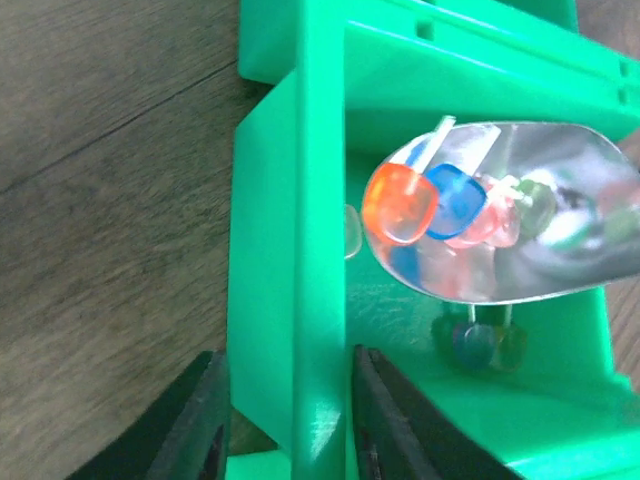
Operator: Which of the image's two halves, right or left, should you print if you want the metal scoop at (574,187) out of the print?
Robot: Left.
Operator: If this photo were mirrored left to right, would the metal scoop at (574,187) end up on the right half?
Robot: No.
